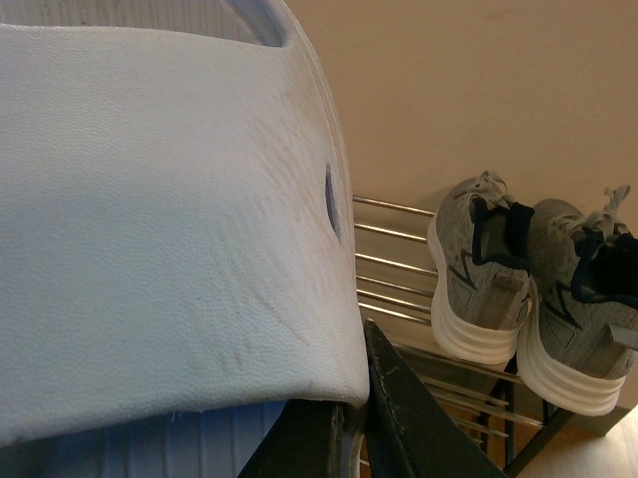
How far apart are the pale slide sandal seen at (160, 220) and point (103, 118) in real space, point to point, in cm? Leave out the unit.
2.1

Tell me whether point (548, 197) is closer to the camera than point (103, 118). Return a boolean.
false

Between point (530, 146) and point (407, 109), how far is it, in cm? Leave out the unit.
15.7

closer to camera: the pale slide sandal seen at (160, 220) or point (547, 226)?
pale slide sandal seen at (160, 220)

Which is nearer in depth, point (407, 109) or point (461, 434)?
point (461, 434)

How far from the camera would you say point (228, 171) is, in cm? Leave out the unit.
6.8

